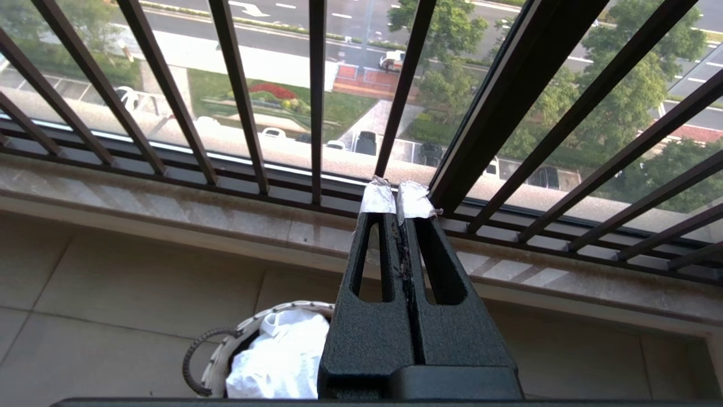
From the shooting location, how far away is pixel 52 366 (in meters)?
0.800

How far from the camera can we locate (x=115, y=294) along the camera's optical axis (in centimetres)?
86.5

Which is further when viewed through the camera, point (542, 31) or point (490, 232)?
point (490, 232)

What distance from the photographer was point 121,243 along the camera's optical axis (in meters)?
0.911

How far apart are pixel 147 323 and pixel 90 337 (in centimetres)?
12.8

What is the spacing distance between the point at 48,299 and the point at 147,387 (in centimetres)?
33.2

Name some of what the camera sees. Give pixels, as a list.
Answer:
- white garment [277,356]

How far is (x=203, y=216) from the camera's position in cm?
74.4

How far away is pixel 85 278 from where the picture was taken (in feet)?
2.866

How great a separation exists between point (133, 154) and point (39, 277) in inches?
17.37

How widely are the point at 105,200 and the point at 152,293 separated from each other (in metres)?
0.254

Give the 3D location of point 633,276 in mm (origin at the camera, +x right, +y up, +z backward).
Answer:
(586, -147, -798)

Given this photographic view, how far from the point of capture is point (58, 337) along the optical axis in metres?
0.822

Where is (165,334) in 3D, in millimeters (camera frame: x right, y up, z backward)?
(-475, -292, -841)

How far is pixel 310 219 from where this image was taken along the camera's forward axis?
2.487ft

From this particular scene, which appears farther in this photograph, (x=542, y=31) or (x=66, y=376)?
(x=66, y=376)

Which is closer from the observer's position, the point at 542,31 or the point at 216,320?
the point at 542,31

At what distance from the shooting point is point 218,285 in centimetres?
88.9
